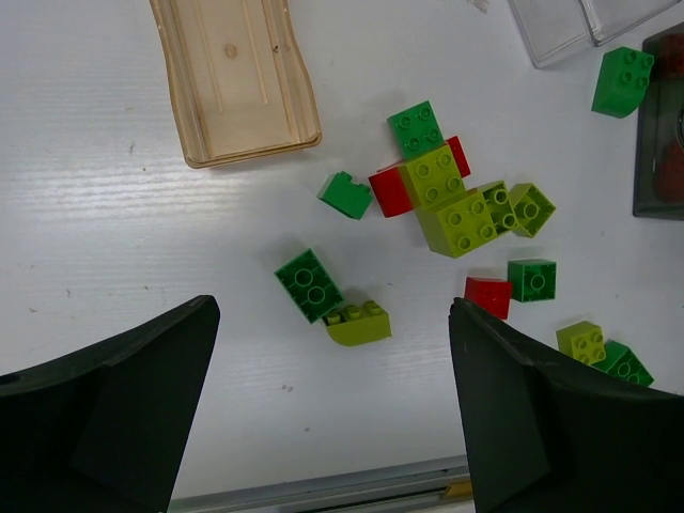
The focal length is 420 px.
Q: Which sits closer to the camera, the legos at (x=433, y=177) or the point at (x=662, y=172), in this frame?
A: The legos at (x=433, y=177)
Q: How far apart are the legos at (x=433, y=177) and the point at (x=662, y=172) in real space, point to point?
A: 249 mm
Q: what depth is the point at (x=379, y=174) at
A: 287 mm
